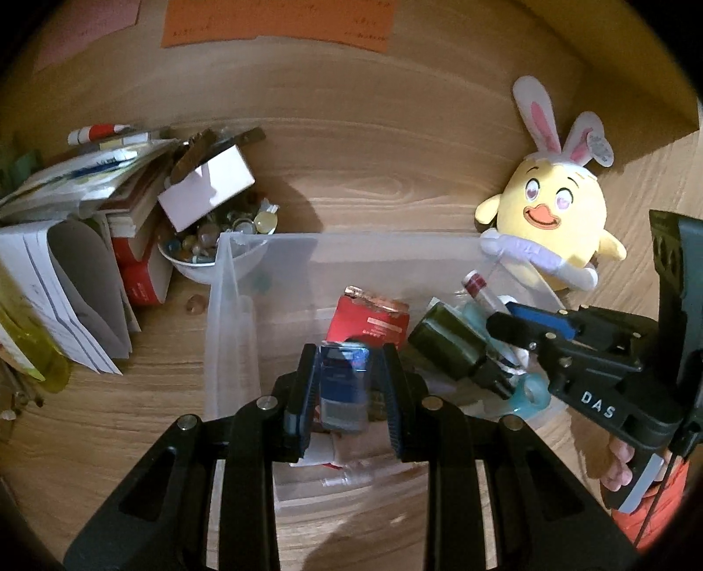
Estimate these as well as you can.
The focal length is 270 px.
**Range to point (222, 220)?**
19 centimetres.

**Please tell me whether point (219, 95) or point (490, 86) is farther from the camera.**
Point (490, 86).

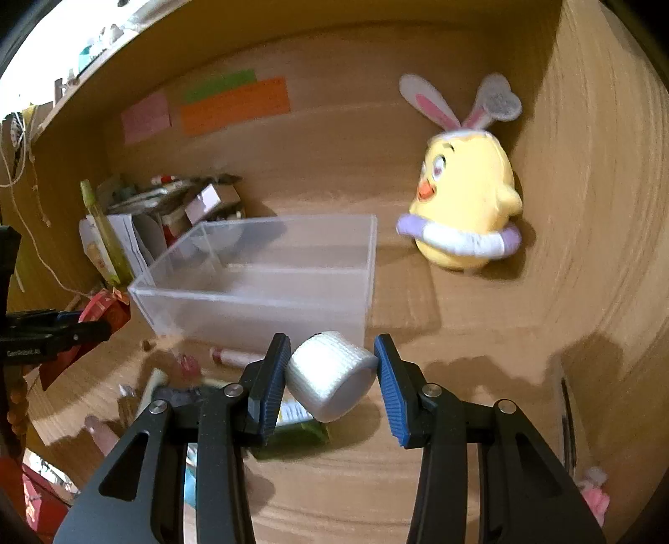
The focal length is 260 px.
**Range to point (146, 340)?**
27 centimetres.

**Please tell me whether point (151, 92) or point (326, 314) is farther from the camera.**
Point (151, 92).

